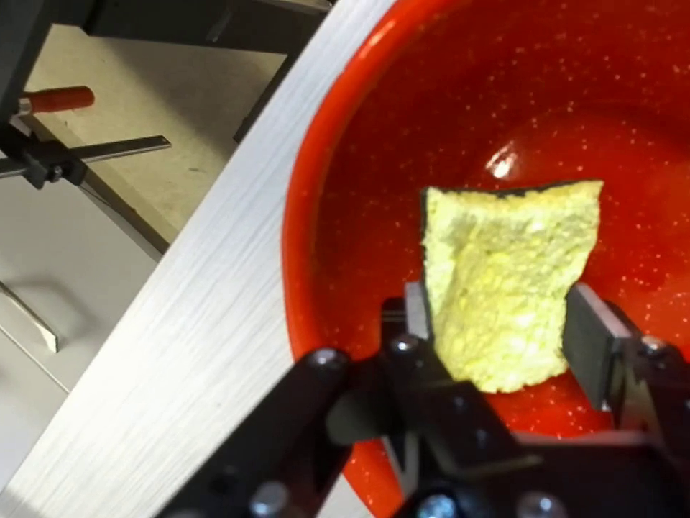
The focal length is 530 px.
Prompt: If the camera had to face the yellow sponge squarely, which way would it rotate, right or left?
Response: right

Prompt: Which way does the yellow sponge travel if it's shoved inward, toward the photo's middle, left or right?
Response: left

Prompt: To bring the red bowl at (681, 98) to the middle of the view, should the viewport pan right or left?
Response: right

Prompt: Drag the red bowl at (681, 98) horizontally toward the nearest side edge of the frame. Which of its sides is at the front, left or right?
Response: right

